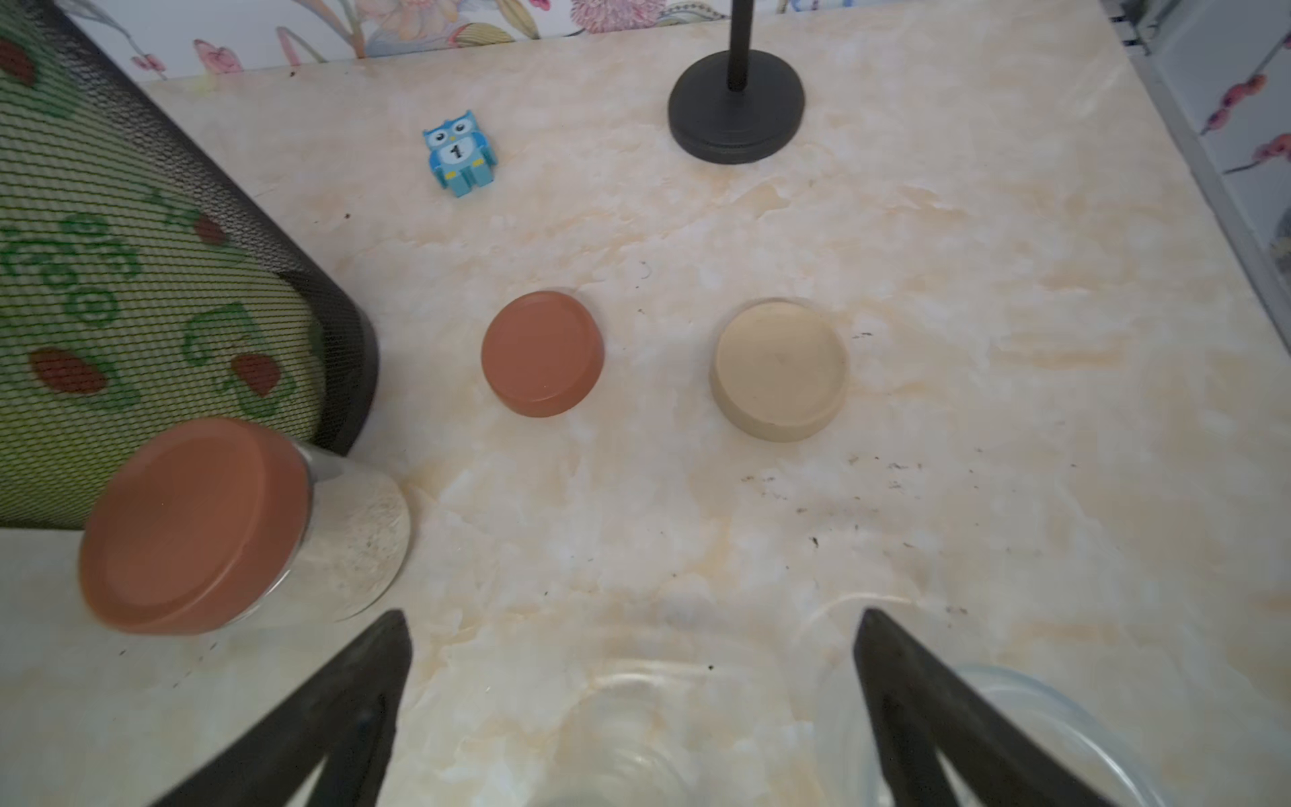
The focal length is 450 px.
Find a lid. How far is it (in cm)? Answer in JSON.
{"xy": [199, 516], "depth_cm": 18.4}
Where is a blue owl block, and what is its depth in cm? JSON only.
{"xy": [464, 161], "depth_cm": 37.9}
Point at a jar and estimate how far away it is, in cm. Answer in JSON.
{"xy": [244, 528], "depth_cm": 18.1}
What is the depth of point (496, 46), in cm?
45.9
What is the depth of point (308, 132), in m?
0.447
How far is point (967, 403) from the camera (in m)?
0.271
